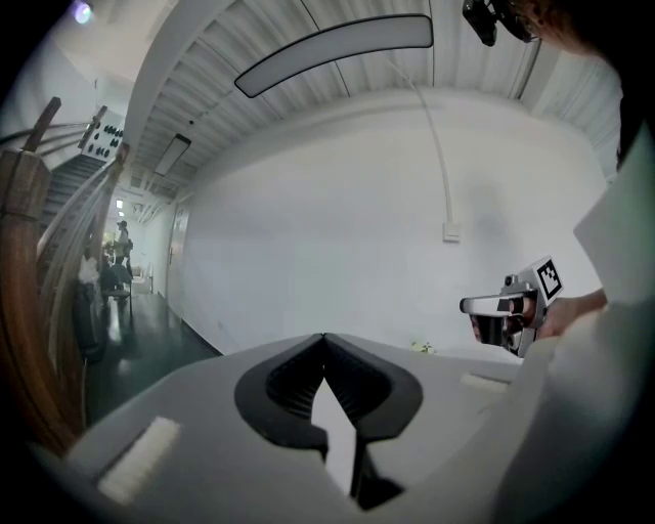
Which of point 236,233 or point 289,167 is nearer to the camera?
point 289,167

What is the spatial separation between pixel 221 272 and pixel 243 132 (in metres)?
1.71

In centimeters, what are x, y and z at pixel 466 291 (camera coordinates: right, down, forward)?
(70.7, 15.7, 60.7)

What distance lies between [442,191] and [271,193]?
120.9cm

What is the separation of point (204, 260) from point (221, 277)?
0.48 m

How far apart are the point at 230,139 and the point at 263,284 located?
78.34 inches

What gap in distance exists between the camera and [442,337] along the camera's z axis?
2.058 ft

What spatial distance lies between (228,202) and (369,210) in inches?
58.05

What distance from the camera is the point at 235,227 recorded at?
1.34m

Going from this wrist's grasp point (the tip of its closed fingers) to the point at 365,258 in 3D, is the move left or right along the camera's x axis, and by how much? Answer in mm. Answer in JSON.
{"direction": "right", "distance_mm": 217}

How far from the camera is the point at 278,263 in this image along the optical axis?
1075mm

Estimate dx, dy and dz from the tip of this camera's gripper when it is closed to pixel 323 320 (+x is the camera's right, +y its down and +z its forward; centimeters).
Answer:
(-1.5, 31.6, 78.5)

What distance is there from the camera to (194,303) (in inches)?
63.34

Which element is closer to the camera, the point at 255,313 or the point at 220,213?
the point at 255,313

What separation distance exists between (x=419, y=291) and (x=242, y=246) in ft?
4.48

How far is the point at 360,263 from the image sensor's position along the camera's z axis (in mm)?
843

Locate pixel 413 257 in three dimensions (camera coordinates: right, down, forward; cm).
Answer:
(45.9, -1.3, 73.3)

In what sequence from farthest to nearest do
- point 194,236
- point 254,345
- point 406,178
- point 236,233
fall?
point 194,236 → point 236,233 → point 254,345 → point 406,178

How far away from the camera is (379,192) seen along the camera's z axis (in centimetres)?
83.6

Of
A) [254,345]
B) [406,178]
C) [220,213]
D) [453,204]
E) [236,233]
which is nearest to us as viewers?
[453,204]

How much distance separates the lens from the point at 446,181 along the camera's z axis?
68.2cm

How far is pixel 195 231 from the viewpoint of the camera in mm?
1756

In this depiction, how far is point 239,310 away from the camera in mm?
1210

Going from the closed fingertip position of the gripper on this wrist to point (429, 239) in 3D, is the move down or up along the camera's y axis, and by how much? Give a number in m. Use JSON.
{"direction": "up", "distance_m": 0.157}

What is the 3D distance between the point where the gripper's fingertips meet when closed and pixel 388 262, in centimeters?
75.1

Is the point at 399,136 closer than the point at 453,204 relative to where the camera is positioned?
No

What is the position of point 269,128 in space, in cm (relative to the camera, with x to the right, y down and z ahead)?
(-61.9, -147.4, 135.9)
